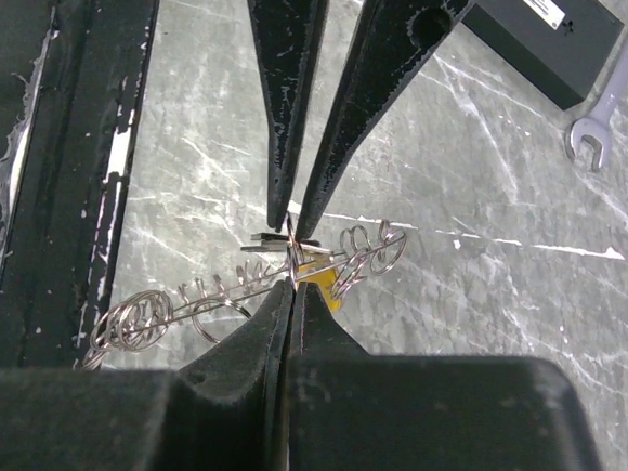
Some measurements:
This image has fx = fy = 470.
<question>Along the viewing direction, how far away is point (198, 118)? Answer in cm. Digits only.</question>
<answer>34.0</answer>
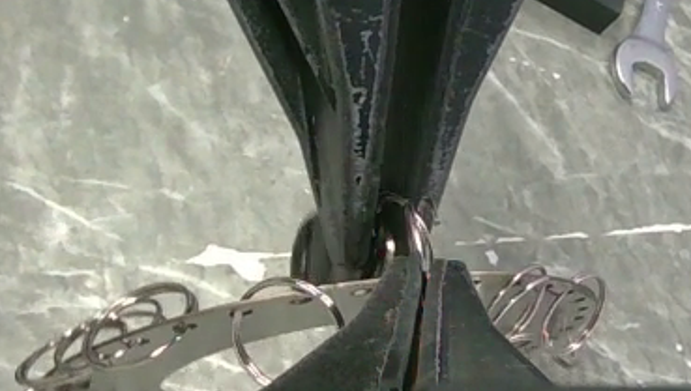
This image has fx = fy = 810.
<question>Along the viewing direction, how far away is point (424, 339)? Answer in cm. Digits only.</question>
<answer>10.3</answer>
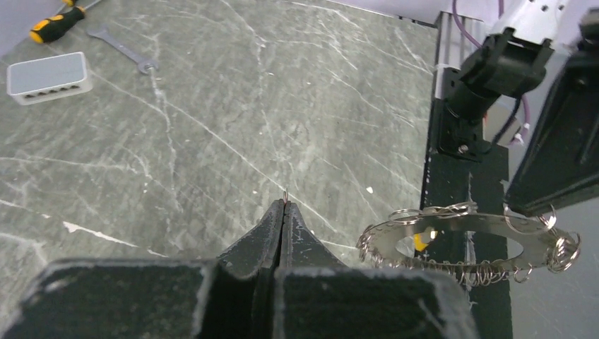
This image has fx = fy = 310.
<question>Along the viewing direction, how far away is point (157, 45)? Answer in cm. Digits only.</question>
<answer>54.2</answer>
